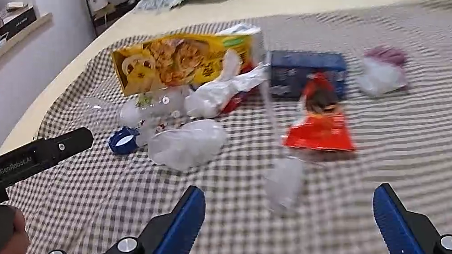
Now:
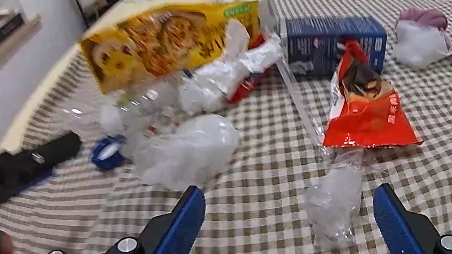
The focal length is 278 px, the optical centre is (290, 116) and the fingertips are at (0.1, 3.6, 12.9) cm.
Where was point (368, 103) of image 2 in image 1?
[321, 119]
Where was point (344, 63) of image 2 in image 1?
[310, 89]
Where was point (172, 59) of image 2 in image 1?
[182, 75]
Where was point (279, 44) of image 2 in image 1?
[263, 71]
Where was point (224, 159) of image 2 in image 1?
[214, 152]
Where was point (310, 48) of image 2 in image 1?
[287, 76]
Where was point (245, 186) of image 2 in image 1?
[228, 169]
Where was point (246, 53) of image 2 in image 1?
[238, 76]
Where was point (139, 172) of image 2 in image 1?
[149, 155]
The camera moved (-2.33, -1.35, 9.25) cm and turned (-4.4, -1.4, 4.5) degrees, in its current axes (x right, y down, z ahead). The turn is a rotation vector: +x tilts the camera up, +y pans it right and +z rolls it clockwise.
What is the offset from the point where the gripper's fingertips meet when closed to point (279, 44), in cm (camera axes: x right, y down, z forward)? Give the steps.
In image 1: (263, 71)
Lens distortion: small
Without the rotation = (263, 71) rotated by (4.4, 1.4, -4.5) degrees = (265, 51)
Parallax in x = 265 - 279 = -14 px
Pixels from centre = 265 - 290 = -25 px
Depth = (focal length * move right - pixels from centre * move ahead) / parallax = (278 * (-2.33) - (-25) * 9.25) / (-14) = (-647.74 - (-231.25)) / (-14) = -416.49 / (-14) = 29.7 cm
Right of the camera ~ -1.2 cm
Down from the camera ~ -7.9 cm
From the fingertips = (right, down, depth) - fingertips = (-1.2, -7.9, 29.7) - (0.1, 3.6, 12.9) = (-1.3, -11.5, 16.8) cm
Is that point where the fingertips would close? no
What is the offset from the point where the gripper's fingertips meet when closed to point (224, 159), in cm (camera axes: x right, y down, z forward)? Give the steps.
In image 1: (214, 152)
Lens distortion: small
Without the rotation = (214, 152) rotated by (4.4, 1.4, -4.5) degrees = (224, 136)
Parallax in y = 136 - 159 = -23 px
Pixels from centre = 136 - 116 = 20 px
Depth = (focal length * move down - pixels from centre * move ahead) / parallax = (278 * (-1.35) - 20 * 9.25) / (-23) = (-375.3 - 185) / (-23) = -560.3 / (-23) = 24.4 cm
Right of the camera ~ -5.9 cm
Down from the camera ~ 3.9 cm
From the fingertips = (right, down, depth) - fingertips = (-5.9, 3.9, 24.4) - (0.1, 3.6, 12.9) = (-6.0, 0.3, 11.5) cm
Is that point where the fingertips would close? no
